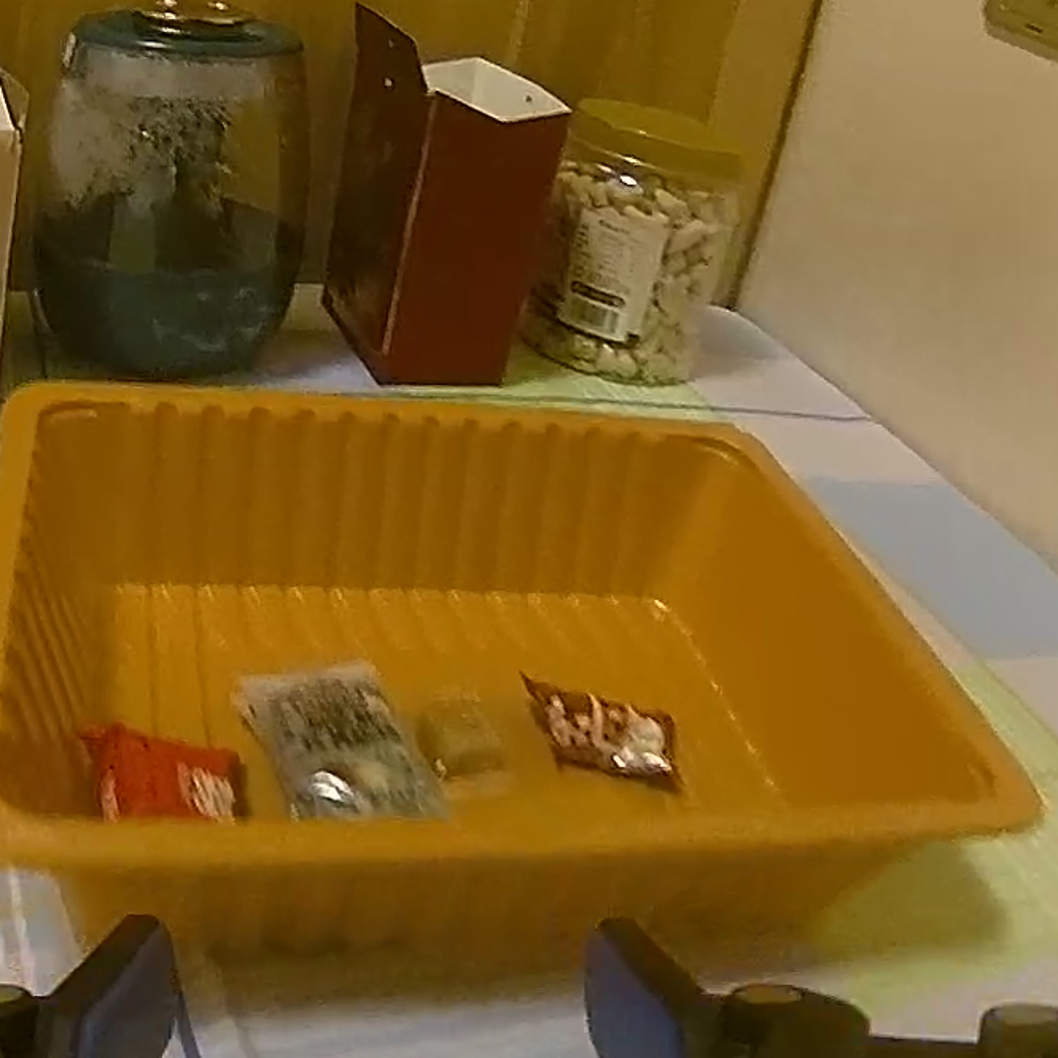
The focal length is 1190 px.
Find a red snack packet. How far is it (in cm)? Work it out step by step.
Pixel: (164, 772)
Edges: (91, 773), (242, 773)
Span in the image = 242 - 91 = 151 px
Actual span: about 4.0 cm
Depth = focal length * actual span / span in the image = 1190 * 4.0 / 151 = 31.5 cm
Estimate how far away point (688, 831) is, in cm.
25.3
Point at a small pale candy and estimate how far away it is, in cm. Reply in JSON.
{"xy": [470, 743], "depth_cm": 34.7}
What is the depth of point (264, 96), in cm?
46.6
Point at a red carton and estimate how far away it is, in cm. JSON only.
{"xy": [443, 226], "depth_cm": 51.4}
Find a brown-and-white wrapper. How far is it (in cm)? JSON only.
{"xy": [602, 727], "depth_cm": 35.8}
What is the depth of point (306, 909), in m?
0.265
